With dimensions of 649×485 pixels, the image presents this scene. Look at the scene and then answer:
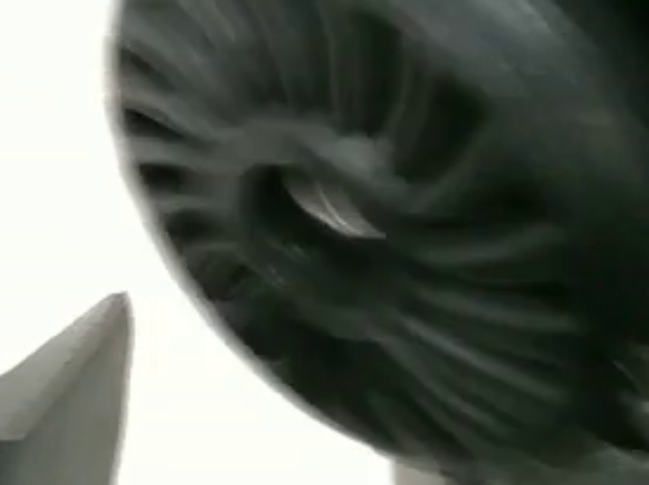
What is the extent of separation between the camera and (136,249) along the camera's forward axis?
0.976 feet

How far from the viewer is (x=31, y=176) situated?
32.2cm

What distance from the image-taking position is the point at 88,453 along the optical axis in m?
0.119

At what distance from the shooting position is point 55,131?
1.066 ft

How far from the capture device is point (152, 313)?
11.32 inches

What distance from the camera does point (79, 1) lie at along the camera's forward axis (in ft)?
1.128

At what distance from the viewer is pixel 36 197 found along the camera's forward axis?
0.318 meters

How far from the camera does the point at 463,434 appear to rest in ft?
0.290
